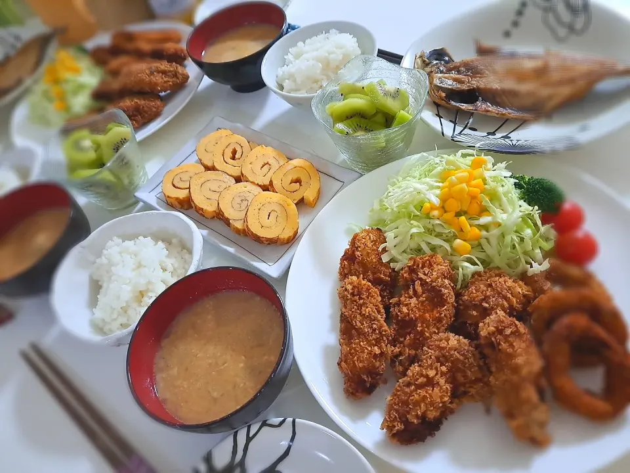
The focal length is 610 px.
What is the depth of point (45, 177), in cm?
29.1
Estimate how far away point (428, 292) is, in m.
0.41
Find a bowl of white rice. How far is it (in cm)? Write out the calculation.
Pixel: (123, 273)
Edge pixels: (61, 323), (191, 221)
Apparent size = sqrt((191 - 61)**2 + (323 - 221)**2) = 165 px
Actual size ~ 10.9 cm
Distance = focal length * actual size / apparent size = 610 * 10.9 / 165 = 40.3 cm
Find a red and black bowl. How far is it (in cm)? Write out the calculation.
Pixel: (165, 319)
Edge pixels: (142, 408), (263, 278)
Apparent size = sqrt((263 - 142)**2 + (408 - 278)**2) = 178 px
Actual size ~ 11.6 cm
Distance = focal length * actual size / apparent size = 610 * 11.6 / 178 = 39.8 cm
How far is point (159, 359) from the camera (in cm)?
40.4
